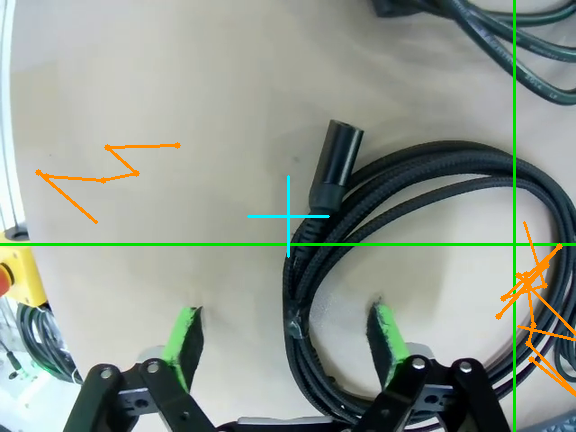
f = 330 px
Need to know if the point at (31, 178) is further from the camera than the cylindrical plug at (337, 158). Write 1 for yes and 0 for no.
1
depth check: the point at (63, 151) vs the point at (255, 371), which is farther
the point at (255, 371)
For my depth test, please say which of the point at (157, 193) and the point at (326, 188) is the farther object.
the point at (157, 193)
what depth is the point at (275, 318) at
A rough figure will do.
155 mm
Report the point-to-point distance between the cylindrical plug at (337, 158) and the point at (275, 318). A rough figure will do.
84 mm
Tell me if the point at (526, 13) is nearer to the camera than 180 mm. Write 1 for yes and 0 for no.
1
